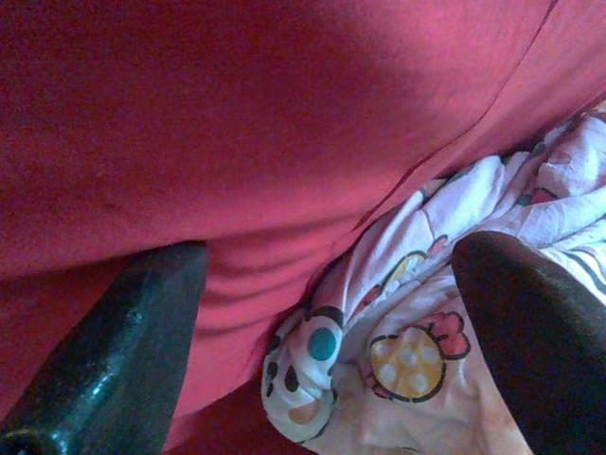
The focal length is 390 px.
Q: Along the viewing direction, how far away is the point at (363, 248)? Round it. Write numbers in words.
A: Thirty-six centimetres
Q: Checking: how far is the point at (577, 228) from my camera right now? Round it. Write numbers in words.
A: Thirty-six centimetres
Q: What's the depth to the point at (135, 37)? Round it. Write numbers in words.
A: Six centimetres
Q: From where this photo was taken, how far away is the point at (286, 405)? Round it. Write numbers in words.
A: Thirty-three centimetres
